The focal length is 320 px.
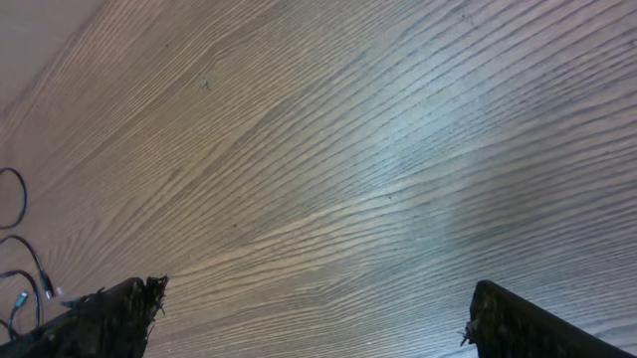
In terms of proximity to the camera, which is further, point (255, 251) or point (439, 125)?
point (255, 251)

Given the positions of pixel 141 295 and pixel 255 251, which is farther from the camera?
pixel 255 251

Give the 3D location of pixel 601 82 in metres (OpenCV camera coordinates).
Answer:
(0.208, -0.070, 0.233)

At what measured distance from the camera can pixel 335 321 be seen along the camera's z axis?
336mm

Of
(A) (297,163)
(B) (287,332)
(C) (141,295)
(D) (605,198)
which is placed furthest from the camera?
(B) (287,332)

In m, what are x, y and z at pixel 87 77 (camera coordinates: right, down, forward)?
(-0.329, -0.145, 0.460)

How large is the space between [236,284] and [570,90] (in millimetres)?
374

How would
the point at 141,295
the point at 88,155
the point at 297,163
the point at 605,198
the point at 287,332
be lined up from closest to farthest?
the point at 141,295, the point at 605,198, the point at 297,163, the point at 287,332, the point at 88,155

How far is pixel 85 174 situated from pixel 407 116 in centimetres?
47.4

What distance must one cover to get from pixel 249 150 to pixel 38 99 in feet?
1.351

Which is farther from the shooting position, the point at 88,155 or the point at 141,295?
the point at 88,155

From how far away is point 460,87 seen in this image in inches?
10.63

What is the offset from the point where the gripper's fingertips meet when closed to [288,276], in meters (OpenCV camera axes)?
(-0.030, 0.074, 0.259)

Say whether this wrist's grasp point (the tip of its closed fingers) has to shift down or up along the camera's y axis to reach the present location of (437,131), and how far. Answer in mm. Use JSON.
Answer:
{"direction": "up", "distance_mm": 75}

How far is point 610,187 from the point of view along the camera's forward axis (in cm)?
23.6

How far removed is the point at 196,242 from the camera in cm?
40.4

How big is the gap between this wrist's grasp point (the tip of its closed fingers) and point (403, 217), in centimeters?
21.9

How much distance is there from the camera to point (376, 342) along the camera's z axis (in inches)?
12.58

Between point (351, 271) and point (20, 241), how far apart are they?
2.016ft

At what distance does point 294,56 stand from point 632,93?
274mm

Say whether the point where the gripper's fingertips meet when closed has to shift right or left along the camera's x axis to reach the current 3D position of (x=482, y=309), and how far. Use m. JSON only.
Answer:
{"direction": "right", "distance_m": 0.047}

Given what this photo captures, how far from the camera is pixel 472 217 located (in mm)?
275

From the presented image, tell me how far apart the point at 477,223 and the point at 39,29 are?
1.943 ft

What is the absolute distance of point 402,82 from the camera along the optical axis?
28.8 cm

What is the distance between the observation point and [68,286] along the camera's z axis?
525 millimetres

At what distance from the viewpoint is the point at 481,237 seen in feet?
0.897

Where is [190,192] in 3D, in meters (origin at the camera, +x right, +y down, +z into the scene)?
(-0.155, 0.018, 0.400)
